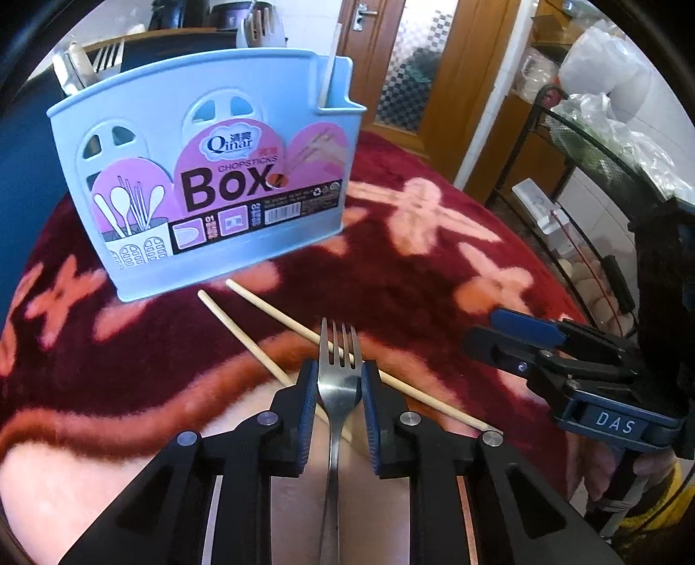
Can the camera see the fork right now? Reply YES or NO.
YES
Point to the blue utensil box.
(208, 191)
